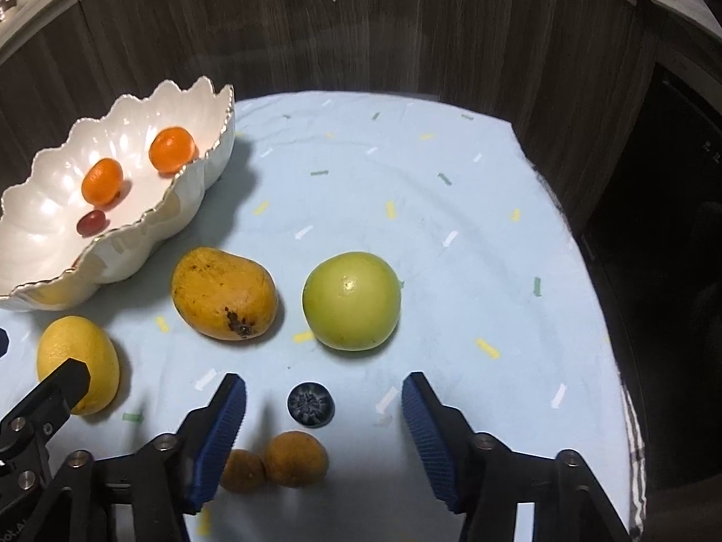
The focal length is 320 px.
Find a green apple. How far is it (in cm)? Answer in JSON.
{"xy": [351, 296], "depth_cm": 13.6}
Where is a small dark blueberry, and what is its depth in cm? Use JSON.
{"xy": [311, 407], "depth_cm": 13.9}
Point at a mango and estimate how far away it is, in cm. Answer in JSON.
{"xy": [225, 294], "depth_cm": 15.0}
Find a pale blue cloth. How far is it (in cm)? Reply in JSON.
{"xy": [325, 174], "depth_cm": 24.3}
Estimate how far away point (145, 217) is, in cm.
15.4
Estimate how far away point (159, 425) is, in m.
0.147
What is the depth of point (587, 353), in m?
0.136
